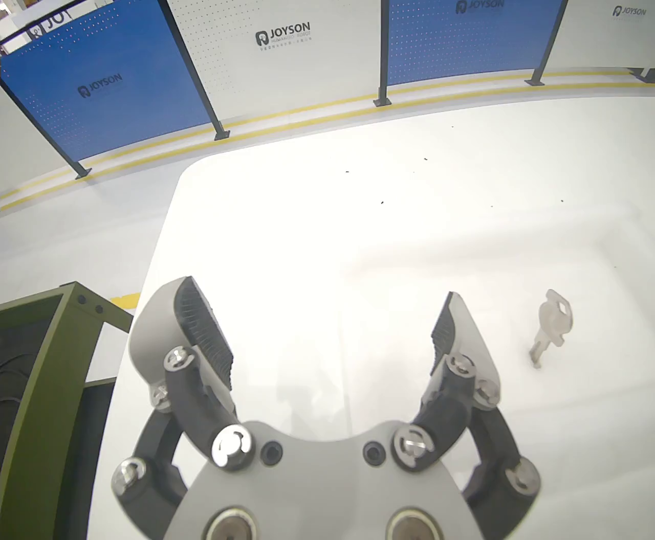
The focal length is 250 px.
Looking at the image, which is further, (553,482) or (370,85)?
(370,85)

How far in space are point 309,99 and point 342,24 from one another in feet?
1.904

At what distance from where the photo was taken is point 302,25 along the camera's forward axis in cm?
162.5

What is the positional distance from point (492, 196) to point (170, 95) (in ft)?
7.767

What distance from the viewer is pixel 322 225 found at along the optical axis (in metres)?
0.262

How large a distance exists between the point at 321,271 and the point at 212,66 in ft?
7.657

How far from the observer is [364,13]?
5.306 feet

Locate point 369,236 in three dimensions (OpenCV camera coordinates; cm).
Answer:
(4.9, -4.1, 24.3)

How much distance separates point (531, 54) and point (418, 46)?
1058mm

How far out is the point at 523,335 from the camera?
6.40 inches

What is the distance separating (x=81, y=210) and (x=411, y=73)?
3019 millimetres

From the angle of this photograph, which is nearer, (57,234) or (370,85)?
(57,234)

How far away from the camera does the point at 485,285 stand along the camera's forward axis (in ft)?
0.627

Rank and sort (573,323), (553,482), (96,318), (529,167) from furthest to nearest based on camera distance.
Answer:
(96,318) → (529,167) → (573,323) → (553,482)

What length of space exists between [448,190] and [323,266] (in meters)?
0.163

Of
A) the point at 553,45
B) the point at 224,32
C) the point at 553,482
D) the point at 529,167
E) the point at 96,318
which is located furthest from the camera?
the point at 553,45

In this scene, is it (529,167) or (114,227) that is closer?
(529,167)

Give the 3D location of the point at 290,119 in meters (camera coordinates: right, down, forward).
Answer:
(-0.262, -1.403, 2.134)

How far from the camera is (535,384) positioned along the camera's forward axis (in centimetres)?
14.2

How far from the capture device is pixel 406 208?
256 millimetres

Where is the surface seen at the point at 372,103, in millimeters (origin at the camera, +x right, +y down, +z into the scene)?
(463, -1523, 2084)

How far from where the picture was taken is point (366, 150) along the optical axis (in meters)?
0.331

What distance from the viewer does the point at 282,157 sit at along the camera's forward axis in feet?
1.167
